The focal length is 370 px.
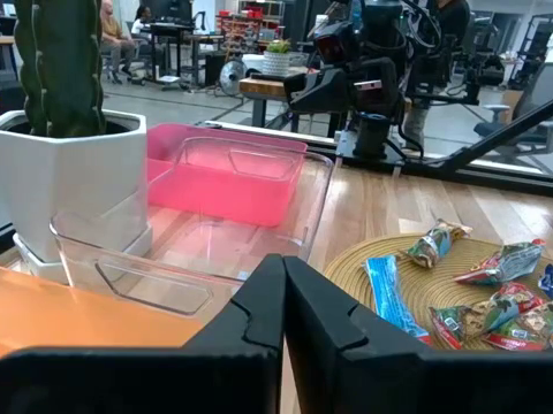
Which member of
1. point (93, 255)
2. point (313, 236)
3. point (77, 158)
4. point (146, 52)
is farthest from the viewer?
point (146, 52)

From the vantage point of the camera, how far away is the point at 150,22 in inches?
169.18

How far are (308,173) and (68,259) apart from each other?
445 millimetres

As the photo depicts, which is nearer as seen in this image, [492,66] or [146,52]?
[492,66]

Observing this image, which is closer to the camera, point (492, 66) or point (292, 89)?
point (292, 89)

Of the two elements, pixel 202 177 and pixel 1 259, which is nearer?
pixel 1 259

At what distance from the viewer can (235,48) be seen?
425.9 cm

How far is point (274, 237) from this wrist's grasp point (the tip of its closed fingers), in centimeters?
35.1

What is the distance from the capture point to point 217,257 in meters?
0.409

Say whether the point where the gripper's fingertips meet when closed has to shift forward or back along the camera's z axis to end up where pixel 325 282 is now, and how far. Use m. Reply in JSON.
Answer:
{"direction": "back", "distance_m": 0.025}

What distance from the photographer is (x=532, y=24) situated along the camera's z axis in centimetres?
399.7

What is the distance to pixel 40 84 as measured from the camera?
28.9 cm

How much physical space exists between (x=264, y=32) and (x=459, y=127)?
2152 mm

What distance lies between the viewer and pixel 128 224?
1.159 feet

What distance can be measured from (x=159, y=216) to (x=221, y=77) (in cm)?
413.9

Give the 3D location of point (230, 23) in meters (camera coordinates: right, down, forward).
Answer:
(-0.517, -2.067, 4.175)

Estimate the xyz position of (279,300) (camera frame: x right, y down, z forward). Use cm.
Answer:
(0.0, 1.9, 7.4)

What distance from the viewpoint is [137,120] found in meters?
0.356

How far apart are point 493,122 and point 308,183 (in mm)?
3806

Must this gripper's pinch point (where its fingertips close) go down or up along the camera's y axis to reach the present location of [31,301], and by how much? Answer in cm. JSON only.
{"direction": "down", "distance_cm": 5.1}

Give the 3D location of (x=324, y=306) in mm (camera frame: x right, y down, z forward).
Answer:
(9, 19, 72)

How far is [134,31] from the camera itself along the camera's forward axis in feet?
14.157

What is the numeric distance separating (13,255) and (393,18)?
57.4cm

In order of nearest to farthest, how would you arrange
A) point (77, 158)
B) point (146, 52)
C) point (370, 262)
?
point (77, 158) < point (370, 262) < point (146, 52)

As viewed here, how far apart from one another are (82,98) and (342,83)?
1.144 feet

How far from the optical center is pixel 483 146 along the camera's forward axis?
27.19 inches

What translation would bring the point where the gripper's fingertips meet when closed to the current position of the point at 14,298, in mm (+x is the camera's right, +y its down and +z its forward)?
(-201, 49, 157)
